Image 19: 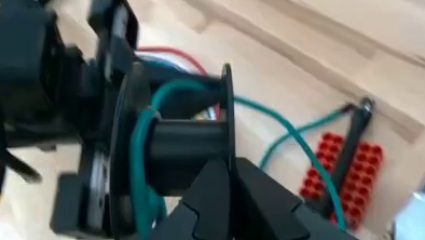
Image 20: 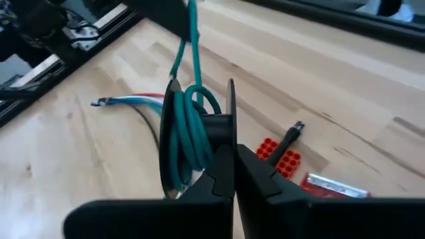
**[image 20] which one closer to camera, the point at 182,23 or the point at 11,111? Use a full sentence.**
Comparing how far the point at 182,23 and the point at 11,111 are from the camera, the nearer is the point at 182,23.

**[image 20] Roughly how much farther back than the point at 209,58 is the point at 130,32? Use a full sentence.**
Along the depth axis, the point at 130,32 lies beyond the point at 209,58 by 16.5 centimeters.

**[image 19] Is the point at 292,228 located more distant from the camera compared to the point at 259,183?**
no

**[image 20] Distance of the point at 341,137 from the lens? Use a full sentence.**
The distance from the camera to the point at 341,137 is 23.9 centimeters.

